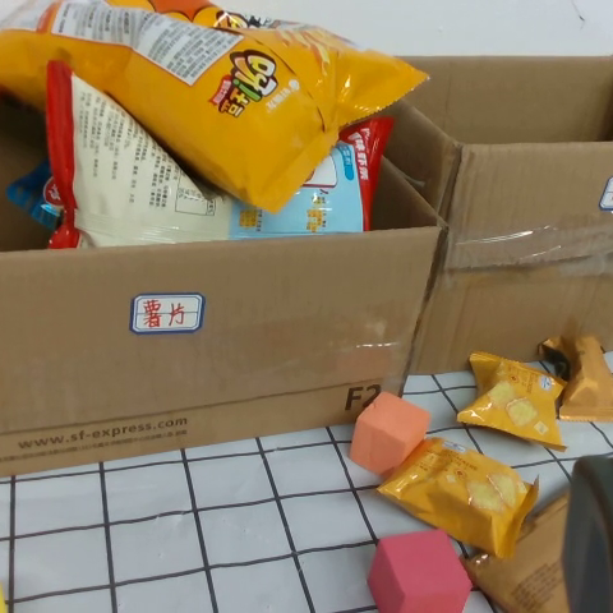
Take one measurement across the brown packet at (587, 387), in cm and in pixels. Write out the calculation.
True size ~ 6.4 cm
Opposite edges: (573, 339), (597, 420)
Size in the image = sqrt((597 - 573)**2 + (420 - 339)**2) = 84 px
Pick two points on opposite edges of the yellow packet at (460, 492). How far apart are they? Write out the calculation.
True size ~ 7.8 cm
Opposite edges: (402, 465), (521, 521)
Size in the image = sqrt((521 - 402)**2 + (521 - 465)**2) = 132 px
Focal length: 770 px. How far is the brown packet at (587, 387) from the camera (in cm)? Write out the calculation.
Depth = focal length * true size / size in the image = 770 * 6.4 / 84 = 58.7 cm
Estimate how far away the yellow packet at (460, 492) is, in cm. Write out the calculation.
Depth = focal length * true size / size in the image = 770 * 7.8 / 132 = 45.5 cm
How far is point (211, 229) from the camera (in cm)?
41.4
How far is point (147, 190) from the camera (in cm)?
40.4
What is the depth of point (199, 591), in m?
0.411
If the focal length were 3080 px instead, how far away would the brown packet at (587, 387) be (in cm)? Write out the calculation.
Depth = focal length * true size / size in the image = 3080 * 6.4 / 84 = 234.7 cm
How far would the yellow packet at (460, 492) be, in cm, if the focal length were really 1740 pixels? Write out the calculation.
Depth = focal length * true size / size in the image = 1740 * 7.8 / 132 = 102.8 cm
